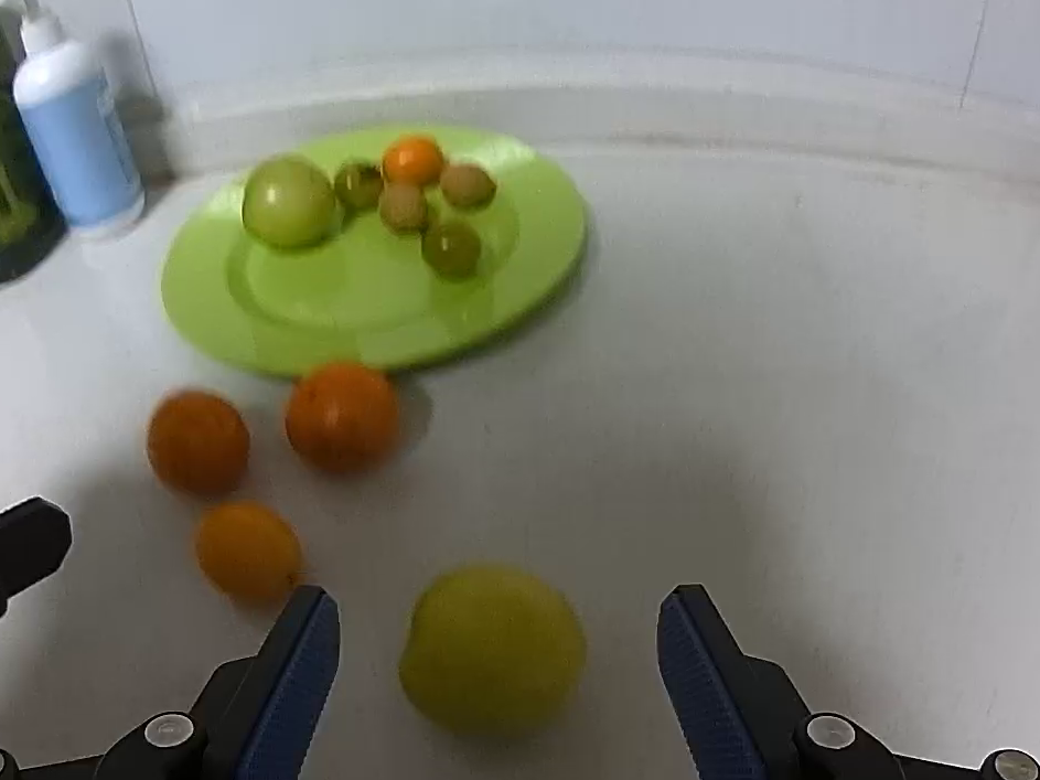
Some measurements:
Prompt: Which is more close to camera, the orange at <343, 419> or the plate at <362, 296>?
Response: The orange.

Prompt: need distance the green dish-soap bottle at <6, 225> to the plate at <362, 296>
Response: About 10 in.

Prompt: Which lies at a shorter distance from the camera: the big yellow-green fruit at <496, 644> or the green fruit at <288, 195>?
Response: The big yellow-green fruit.

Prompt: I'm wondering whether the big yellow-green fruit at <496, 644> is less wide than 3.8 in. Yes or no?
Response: Yes.

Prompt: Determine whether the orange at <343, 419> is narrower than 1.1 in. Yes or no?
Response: No.

